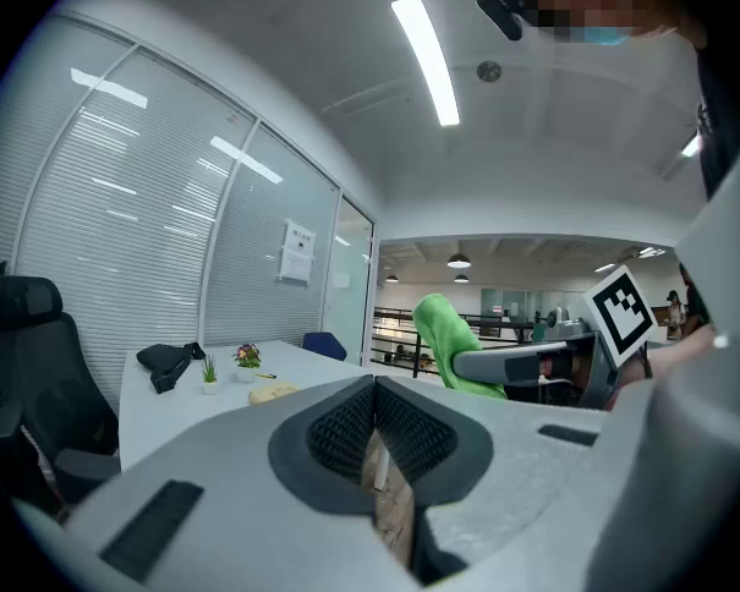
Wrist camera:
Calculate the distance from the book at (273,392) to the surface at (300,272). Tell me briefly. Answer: roughly 1.15 m
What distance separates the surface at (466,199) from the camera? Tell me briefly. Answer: 2.26 m or so.
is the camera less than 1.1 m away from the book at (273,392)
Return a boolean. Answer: true
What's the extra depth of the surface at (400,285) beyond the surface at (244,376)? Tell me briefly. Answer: 4.07 m.
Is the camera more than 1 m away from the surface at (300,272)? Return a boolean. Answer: true
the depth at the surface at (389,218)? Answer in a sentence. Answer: I'd estimate 2.81 m.
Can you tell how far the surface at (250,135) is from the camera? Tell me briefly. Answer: 0.90 m from the camera.
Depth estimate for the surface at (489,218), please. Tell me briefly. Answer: 2.10 m, roughly.
